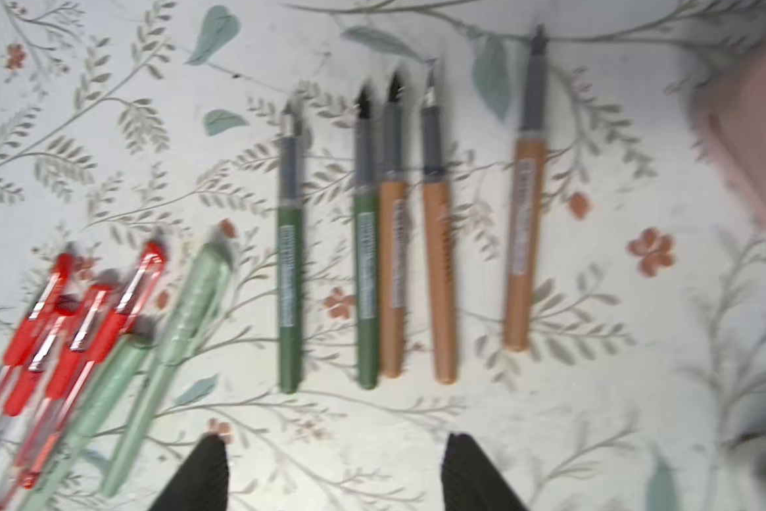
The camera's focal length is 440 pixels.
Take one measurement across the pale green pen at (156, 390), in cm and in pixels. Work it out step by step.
True size: about 14.4 cm
Opposite edges: (106, 495), (224, 250)
Size in the image = sqrt((224 - 106)^2 + (495 - 250)^2) = 272 px
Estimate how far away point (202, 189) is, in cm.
21.8
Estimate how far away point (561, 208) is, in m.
0.180
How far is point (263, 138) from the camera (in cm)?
21.0
